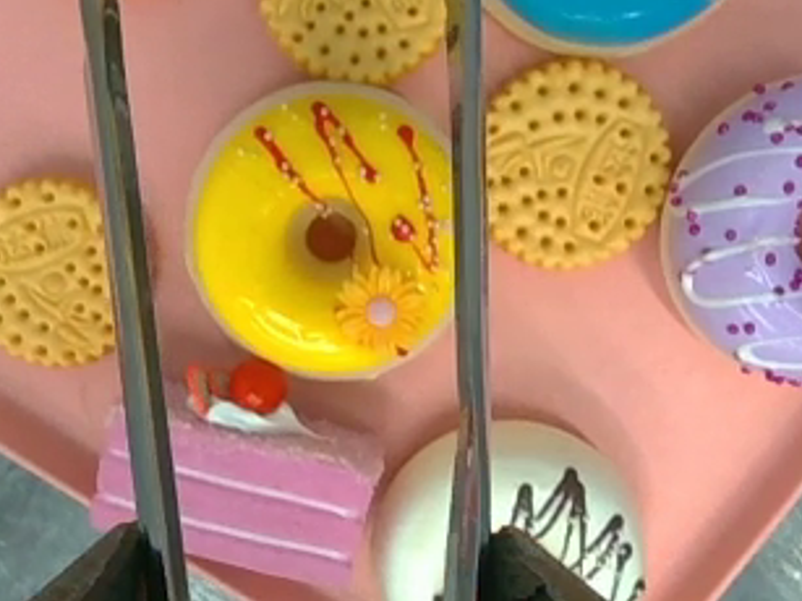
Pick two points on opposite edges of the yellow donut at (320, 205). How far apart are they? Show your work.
Actual size ~ 6.5 cm
Edge pixels: (320, 84), (320, 377)
Size in pixels = 377 - 84 = 293 px
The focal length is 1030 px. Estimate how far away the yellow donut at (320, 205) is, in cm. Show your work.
Depth = focal length * actual size / size in pixels = 1030 * 6.5 / 293 = 22.8 cm
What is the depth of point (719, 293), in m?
0.224
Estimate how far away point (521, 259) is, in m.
0.246
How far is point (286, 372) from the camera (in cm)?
26.3
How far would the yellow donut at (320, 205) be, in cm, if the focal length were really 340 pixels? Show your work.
Depth = focal length * actual size / size in pixels = 340 * 6.5 / 293 = 7.5 cm
